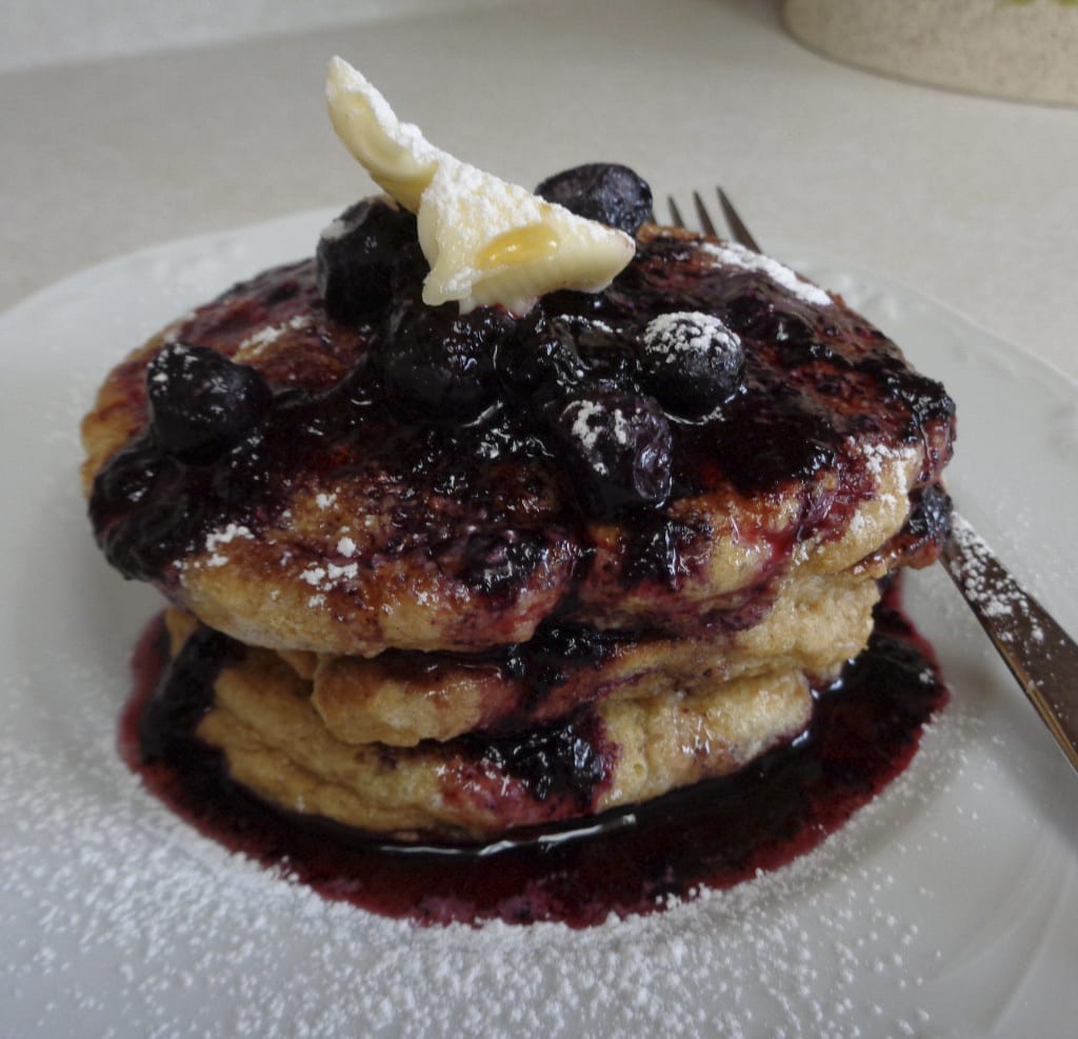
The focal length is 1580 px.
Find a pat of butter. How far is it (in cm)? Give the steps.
Pixel: (473, 212)
Edge pixels: (325, 93), (597, 291)
Span in the image = √((597 - 325)² + (291 - 93)²) = 336 px
True span ≈ 4.4 cm
Depth = focal length × true span / span in the image = 1580 × 4.4 / 336 = 20.7 cm
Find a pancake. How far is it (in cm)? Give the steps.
Pixel: (503, 484)
Edge pixels: (96, 503), (950, 433)
Span in the image = √((950 - 96)² + (503 - 433)²) = 857 px
True span ≈ 11.3 cm
Depth = focal length × true span / span in the image = 1580 × 11.3 / 857 = 20.8 cm
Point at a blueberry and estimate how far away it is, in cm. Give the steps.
Pixel: (442, 359)
Edge pixels: (382, 378), (510, 330)
Span in the image = √((510 - 382)² + (378 - 330)²) = 137 px
True span ≈ 1.8 cm
Depth = focal length × true span / span in the image = 1580 × 1.8 / 137 = 20.8 cm
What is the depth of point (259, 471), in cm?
20.7
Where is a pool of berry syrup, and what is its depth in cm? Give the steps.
Pixel: (584, 853)
Edge pixels: (171, 807), (907, 762)
Span in the image = √((907 - 171)² + (807 - 762)²) = 737 px
True span ≈ 10.4 cm
Depth = focal length × true span / span in the image = 1580 × 10.4 / 737 = 22.3 cm
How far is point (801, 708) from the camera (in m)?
0.236
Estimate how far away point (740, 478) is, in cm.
20.6
